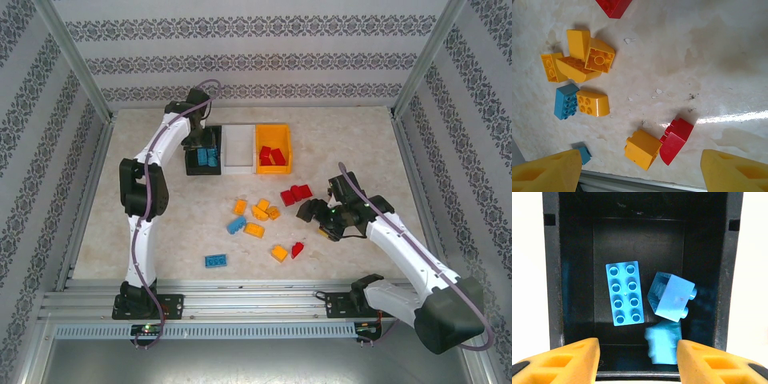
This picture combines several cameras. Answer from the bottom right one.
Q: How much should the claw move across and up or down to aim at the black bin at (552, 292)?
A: 55 mm to the left and 27 mm up to line up with the black bin at (552, 292).
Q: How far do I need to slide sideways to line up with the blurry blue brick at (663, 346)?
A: Just about 23 mm to the right.
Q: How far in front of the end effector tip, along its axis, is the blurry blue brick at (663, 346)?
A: 37 mm.
